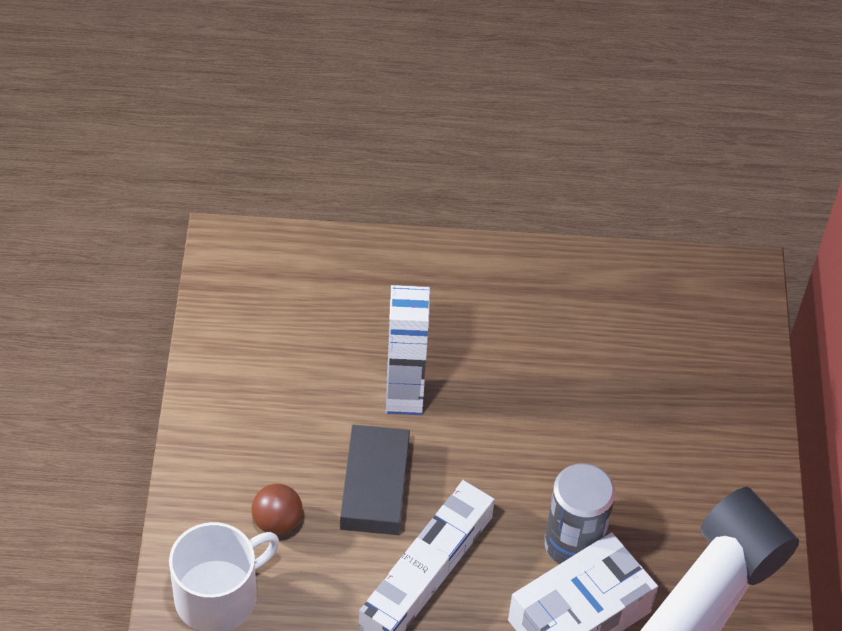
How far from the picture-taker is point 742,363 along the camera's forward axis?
7.668ft

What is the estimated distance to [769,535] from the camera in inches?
68.28

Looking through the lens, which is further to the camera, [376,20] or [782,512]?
[376,20]

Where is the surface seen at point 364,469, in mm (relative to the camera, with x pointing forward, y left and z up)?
(2195, 63, -173)

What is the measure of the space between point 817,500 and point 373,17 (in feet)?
5.682

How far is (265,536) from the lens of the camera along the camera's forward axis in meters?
2.092

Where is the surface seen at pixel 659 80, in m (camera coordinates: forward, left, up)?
(3.734, -0.456, 0.448)

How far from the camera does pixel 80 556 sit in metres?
3.082

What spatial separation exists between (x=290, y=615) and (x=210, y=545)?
0.377 ft

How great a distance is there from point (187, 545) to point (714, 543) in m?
0.621

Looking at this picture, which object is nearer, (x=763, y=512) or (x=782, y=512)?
(x=763, y=512)

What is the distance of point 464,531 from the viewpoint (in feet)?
7.014

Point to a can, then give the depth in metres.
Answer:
(578,510), 2.067 metres

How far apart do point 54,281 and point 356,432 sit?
1.317 m

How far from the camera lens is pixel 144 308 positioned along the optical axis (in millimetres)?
3371

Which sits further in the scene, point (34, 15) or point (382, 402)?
point (34, 15)

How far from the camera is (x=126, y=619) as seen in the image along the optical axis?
302.1 centimetres

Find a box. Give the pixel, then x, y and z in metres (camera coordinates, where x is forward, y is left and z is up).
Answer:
[586, 592], at (2.078, -0.176, -0.295)

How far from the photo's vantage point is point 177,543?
6.791 feet
